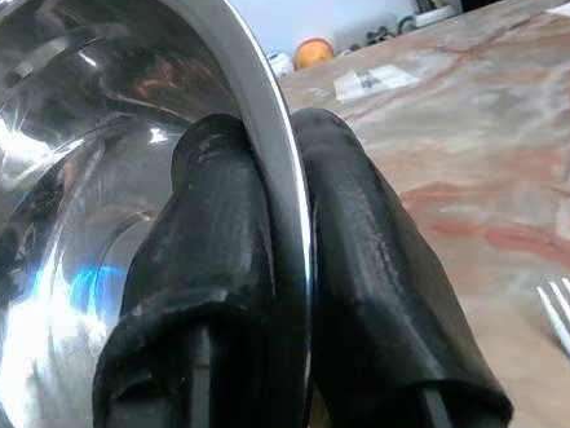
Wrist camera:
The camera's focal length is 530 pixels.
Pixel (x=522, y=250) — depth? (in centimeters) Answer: Approx. 30.3 centimeters
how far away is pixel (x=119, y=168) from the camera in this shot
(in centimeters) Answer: Approx. 14.2 centimeters
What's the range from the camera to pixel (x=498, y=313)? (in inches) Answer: Approx. 10.5 inches
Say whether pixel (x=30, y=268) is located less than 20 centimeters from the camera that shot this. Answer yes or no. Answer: Yes
